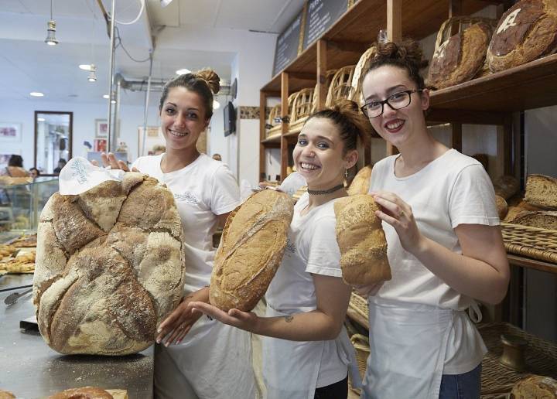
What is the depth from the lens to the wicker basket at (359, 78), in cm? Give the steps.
Edges: (373, 45), (358, 104)
Actual size across the line of sight ~ 30.4 cm
Apparent size = sqrt((373 - 358)**2 + (104 - 45)**2) = 61 px
Focal length ~ 410 px
Depth = focal length * actual size / apparent size = 410 * 30.4 / 61 = 204.3 cm
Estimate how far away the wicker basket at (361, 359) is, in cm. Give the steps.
Edges: (353, 333), (364, 376)
Actual size across the line of sight ~ 24.9 cm
Apparent size = sqrt((364 - 353)**2 + (376 - 333)**2) = 44 px
Depth = focal length * actual size / apparent size = 410 * 24.9 / 44 = 232.0 cm
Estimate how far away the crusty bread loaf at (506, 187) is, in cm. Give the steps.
Edges: (494, 187), (519, 187)
Actual size across the line of sight ~ 11.6 cm
Apparent size = 519 - 494 = 25 px
Depth = focal length * actual size / apparent size = 410 * 11.6 / 25 = 190.2 cm
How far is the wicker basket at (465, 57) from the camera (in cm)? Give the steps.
Edges: (468, 16), (450, 86)
Actual size across the line of sight ~ 30.2 cm
Apparent size = sqrt((468 - 450)**2 + (86 - 16)**2) = 72 px
Depth = focal length * actual size / apparent size = 410 * 30.2 / 72 = 172.0 cm
